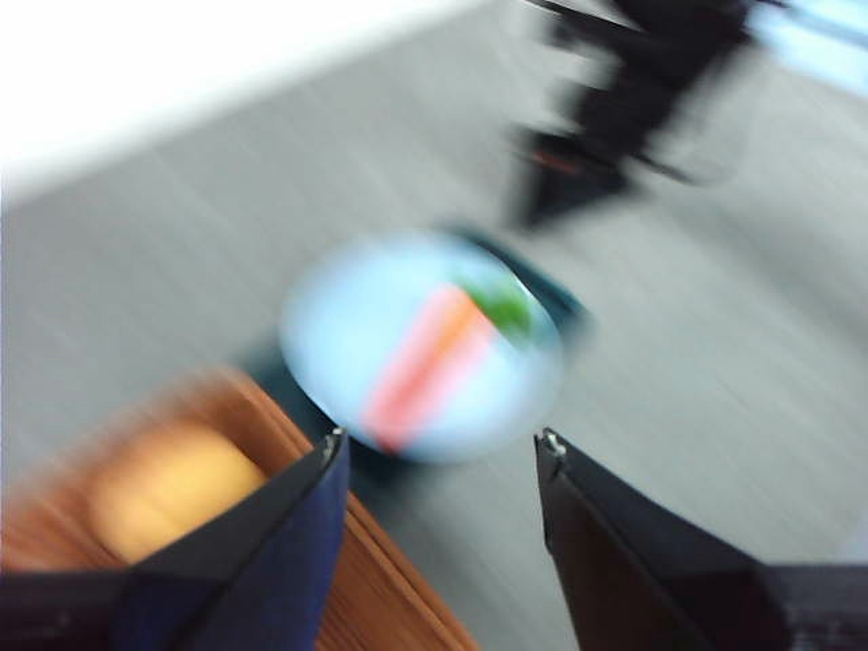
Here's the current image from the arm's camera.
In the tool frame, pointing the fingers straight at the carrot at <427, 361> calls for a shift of 0.013 m left and 0.129 m down.
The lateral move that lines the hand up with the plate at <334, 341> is 0.091 m left.
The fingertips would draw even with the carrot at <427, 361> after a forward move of 0.340 m.
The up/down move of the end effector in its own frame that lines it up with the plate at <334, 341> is 0.119 m down.
